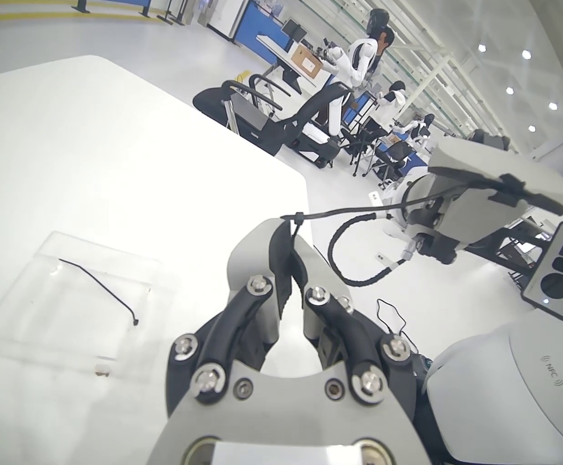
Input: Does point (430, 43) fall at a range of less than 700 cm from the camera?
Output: yes
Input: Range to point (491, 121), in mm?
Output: Looks like 4274 mm.
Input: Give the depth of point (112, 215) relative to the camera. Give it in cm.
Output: Roughly 26.8 cm.
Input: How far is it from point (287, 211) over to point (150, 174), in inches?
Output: Somewhere around 10.3 in.
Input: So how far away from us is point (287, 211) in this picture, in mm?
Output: Its depth is about 474 mm.
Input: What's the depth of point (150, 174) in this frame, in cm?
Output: 34.9 cm, roughly.
